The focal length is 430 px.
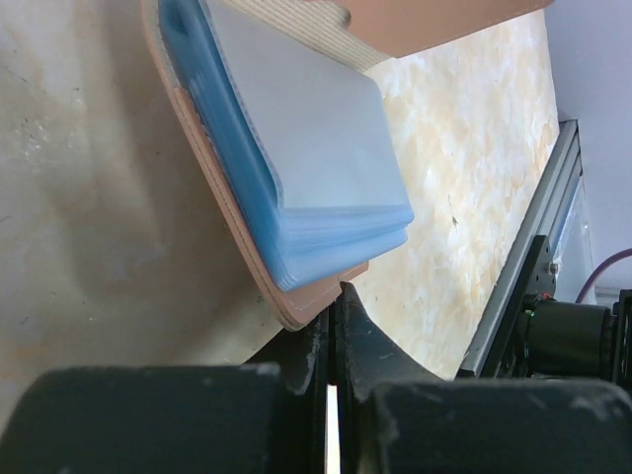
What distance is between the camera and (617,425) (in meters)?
0.030

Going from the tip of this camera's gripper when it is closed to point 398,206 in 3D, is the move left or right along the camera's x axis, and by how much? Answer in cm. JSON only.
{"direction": "right", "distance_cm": 2.2}

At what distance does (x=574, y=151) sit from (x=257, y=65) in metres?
0.534

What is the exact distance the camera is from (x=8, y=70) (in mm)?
93

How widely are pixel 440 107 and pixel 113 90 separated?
0.187 metres

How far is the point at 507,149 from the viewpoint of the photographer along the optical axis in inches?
13.17

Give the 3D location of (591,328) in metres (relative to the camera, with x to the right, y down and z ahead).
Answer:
(0.201, 0.067, 0.300)

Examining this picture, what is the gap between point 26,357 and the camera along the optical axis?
3.83 inches

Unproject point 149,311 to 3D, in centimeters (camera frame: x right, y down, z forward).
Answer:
(-4.5, 2.0, 11.8)

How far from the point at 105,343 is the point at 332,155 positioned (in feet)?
0.252

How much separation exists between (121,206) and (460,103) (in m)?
0.222

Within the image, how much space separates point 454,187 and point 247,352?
0.175 metres

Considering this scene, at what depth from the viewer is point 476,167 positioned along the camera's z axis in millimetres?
288

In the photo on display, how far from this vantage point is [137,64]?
0.374 feet

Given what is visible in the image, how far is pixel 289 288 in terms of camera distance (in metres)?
0.091

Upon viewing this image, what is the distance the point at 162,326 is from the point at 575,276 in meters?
0.547

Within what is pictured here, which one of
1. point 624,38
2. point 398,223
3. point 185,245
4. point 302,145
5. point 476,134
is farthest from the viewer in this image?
point 624,38

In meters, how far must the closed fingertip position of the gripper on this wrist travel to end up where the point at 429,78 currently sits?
0.148

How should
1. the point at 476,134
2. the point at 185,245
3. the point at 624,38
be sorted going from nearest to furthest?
the point at 185,245, the point at 476,134, the point at 624,38

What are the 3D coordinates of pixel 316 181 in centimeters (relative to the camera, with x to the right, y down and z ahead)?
(0.0, -1.4, 10.6)

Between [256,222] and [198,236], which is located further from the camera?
[198,236]

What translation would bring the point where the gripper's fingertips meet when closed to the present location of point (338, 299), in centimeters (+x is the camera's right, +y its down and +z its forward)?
(0.0, -0.1, -2.7)

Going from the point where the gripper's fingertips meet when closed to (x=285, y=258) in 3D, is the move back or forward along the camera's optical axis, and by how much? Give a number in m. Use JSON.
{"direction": "back", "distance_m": 0.059}

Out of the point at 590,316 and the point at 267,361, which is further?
the point at 590,316

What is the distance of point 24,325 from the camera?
9.7 cm

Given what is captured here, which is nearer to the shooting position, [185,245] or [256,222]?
[256,222]

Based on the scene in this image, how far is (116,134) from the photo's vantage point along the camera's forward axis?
0.363 ft
